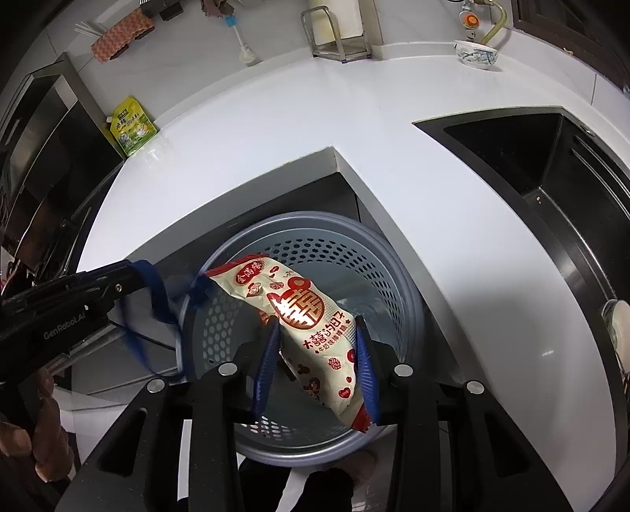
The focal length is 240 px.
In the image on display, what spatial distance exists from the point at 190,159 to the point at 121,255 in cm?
17.9

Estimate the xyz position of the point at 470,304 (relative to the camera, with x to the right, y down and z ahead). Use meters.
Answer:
(0.089, 0.021, 0.119)

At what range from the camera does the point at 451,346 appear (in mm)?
136

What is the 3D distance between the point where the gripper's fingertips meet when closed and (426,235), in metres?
0.094

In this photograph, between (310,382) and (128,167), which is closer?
(310,382)

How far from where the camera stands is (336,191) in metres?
0.292

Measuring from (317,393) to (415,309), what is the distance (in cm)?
11.7

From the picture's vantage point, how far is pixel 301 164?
234 millimetres

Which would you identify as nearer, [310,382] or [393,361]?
[393,361]

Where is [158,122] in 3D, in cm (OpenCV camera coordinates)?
(-49.7, -45.7, 53.6)

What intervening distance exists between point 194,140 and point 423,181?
1.287 ft

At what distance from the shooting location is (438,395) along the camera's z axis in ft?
0.216

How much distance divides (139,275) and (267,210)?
0.562 feet

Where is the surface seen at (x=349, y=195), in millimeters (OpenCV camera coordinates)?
(43, -96, 307)

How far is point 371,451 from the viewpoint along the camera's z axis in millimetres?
654

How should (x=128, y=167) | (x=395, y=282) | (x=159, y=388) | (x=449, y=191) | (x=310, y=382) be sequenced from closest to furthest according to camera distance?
1. (x=159, y=388)
2. (x=310, y=382)
3. (x=449, y=191)
4. (x=395, y=282)
5. (x=128, y=167)

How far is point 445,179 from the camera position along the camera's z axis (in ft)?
0.552

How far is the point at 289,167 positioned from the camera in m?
0.232

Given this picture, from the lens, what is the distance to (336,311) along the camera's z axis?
11.3 centimetres

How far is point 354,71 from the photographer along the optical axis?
36.6cm

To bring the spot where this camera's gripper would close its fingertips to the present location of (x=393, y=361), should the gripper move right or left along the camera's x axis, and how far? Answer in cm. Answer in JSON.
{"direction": "right", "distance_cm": 2.8}

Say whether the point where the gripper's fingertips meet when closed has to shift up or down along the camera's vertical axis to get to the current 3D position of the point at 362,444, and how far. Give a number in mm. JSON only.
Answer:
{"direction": "down", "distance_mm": 103}

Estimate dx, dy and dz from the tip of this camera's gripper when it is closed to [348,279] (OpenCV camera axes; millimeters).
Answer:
(44, -21, 216)

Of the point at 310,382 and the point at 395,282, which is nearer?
the point at 310,382

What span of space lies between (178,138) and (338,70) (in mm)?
371

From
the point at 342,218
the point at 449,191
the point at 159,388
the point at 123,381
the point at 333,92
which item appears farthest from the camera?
the point at 123,381

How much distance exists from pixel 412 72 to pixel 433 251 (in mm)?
415
